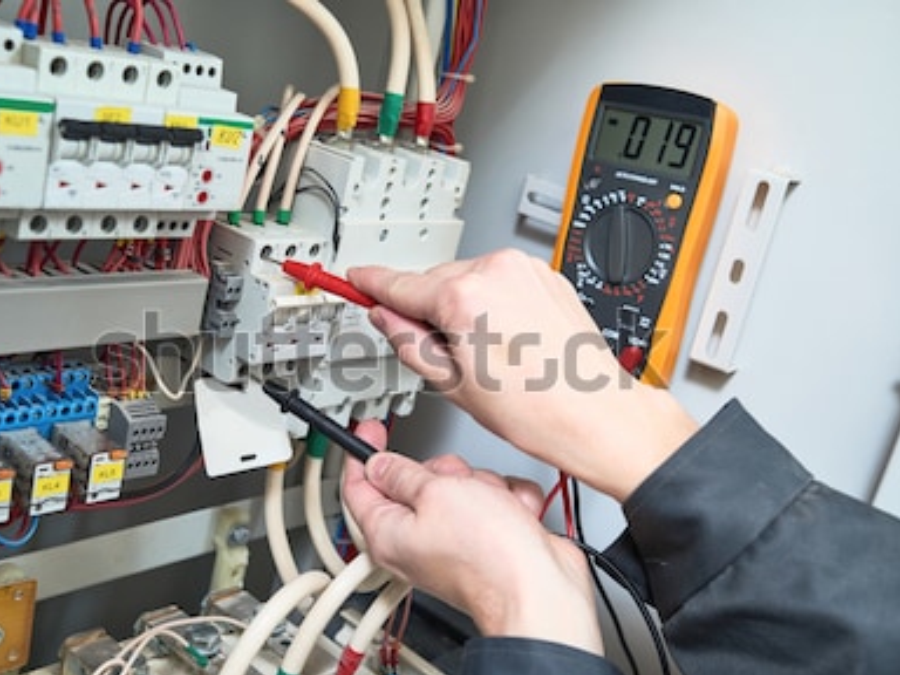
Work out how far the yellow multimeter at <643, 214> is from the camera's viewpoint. About 95 cm
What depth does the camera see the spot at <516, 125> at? About 105 cm
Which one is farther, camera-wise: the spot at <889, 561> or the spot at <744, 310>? The spot at <744, 310>
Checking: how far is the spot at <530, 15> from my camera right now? About 102 cm
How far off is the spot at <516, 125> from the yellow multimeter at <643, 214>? About 14 cm
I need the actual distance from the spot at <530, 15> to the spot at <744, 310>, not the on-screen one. About 25 cm
